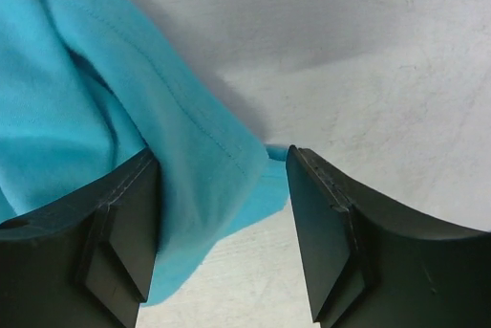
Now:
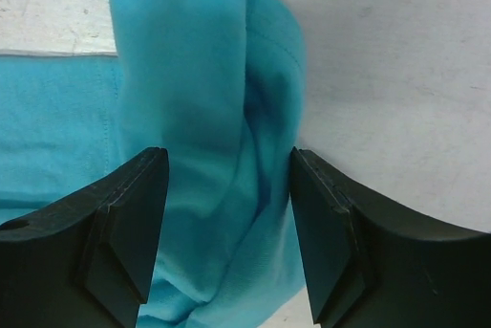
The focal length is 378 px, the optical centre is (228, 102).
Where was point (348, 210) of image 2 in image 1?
on the gripper
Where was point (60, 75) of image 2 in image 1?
out of view
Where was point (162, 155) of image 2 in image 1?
moved
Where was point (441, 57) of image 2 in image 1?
out of view
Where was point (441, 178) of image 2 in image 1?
[266, 68]
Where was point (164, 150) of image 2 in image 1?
moved
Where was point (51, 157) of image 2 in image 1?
out of view
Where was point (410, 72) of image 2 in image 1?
out of view
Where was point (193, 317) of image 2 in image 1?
hidden
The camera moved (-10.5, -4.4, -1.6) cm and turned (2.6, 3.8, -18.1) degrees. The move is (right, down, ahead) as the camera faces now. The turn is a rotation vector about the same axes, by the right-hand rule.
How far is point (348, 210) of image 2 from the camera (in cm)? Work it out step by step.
In image 1: it moves with the camera, so can't triangulate
Depth by eye ~ 8.1 cm
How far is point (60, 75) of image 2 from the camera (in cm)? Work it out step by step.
In image 1: out of view, so can't triangulate
Depth by eye ~ 16.9 cm
